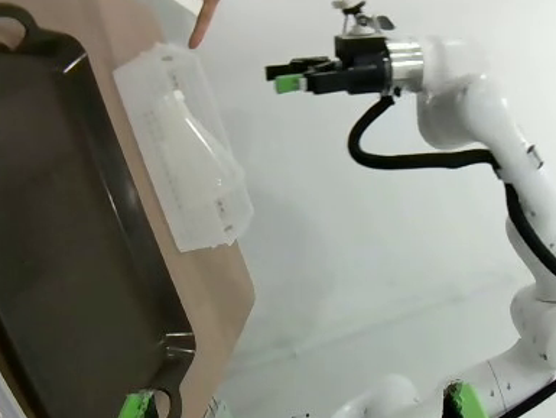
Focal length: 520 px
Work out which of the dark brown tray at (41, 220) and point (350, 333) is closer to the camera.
The dark brown tray at (41, 220).
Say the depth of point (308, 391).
Around 1676 millimeters.
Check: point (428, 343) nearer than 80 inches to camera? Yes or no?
Yes.
